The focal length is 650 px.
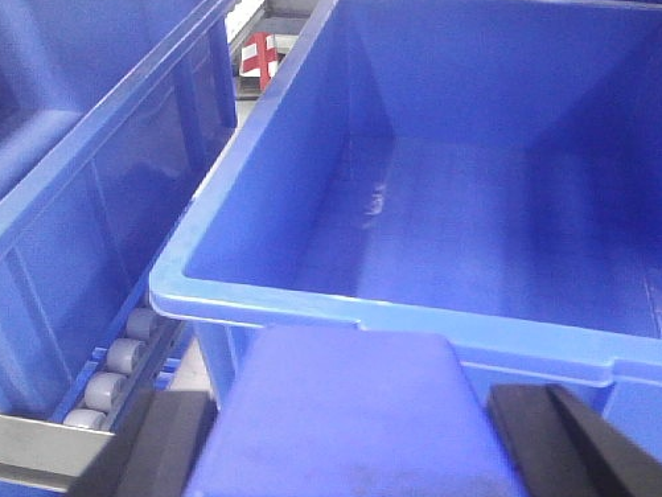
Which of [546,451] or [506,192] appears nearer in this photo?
[546,451]

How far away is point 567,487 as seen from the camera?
82mm

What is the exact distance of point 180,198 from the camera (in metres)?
0.666

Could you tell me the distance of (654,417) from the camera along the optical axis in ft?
1.081

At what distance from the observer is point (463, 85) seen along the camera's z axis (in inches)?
28.08

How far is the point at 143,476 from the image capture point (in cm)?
8.3

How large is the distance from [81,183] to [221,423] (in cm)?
43.0

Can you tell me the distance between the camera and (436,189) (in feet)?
2.258

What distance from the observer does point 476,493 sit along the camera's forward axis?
74 mm

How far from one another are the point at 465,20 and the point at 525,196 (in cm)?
19.1

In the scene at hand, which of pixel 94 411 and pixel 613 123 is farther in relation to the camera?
pixel 613 123

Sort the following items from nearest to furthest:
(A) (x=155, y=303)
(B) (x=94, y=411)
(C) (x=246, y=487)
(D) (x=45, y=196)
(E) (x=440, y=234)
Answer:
(C) (x=246, y=487) → (A) (x=155, y=303) → (D) (x=45, y=196) → (B) (x=94, y=411) → (E) (x=440, y=234)

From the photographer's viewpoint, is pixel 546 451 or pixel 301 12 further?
pixel 301 12

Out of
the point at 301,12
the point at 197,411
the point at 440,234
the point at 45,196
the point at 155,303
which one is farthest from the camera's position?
the point at 301,12

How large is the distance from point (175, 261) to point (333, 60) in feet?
1.194

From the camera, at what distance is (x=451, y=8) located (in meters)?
0.669

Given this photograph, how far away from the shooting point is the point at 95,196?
50.1cm

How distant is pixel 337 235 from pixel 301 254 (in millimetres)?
49

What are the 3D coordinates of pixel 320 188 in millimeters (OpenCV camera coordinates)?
(-10, -60, 654)

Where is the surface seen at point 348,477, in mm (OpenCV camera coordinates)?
(2, 27, 77)

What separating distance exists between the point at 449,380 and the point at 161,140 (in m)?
0.545

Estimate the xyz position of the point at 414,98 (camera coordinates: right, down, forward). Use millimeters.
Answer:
(94, -168, 732)

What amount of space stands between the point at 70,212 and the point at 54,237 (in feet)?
0.078
